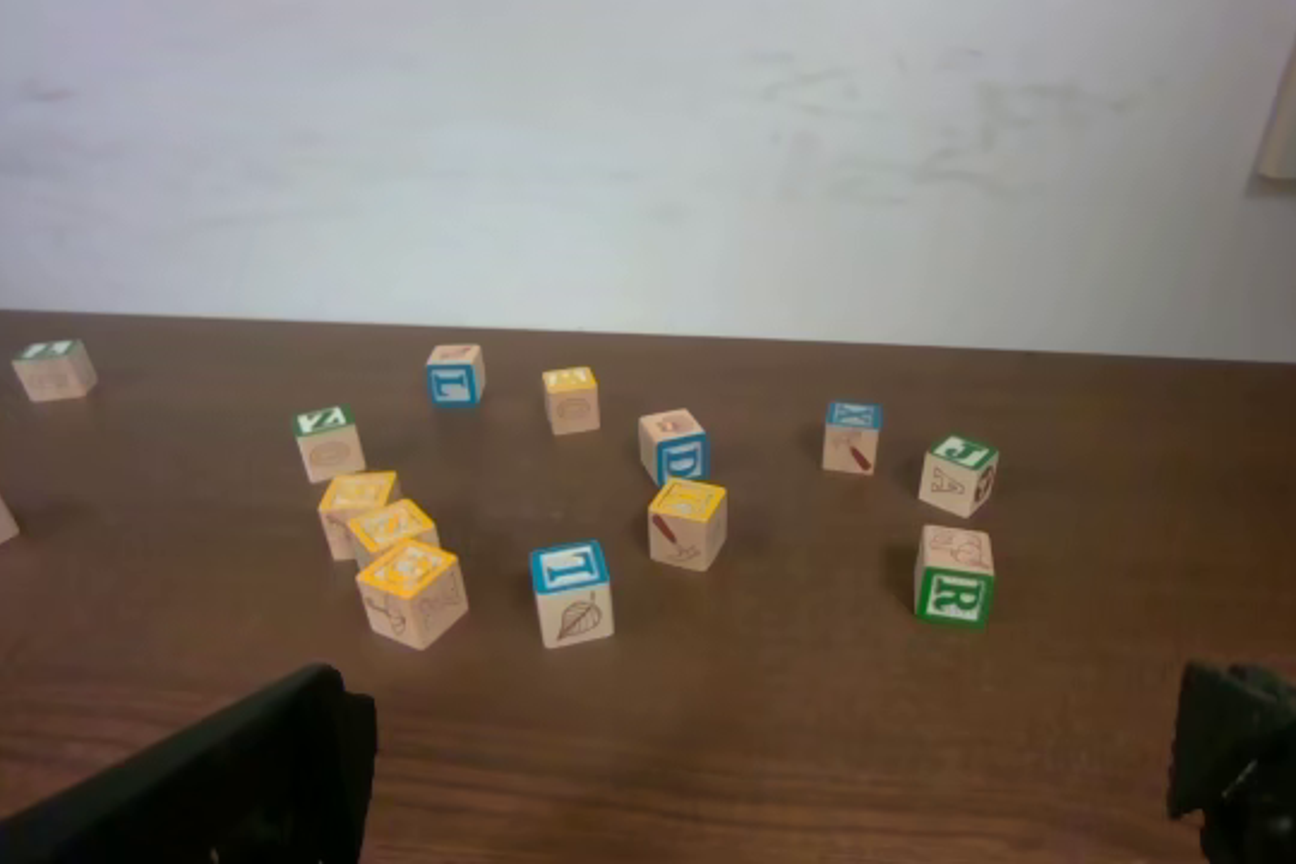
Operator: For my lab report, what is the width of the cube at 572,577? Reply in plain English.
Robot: Best guess: 30 millimeters.
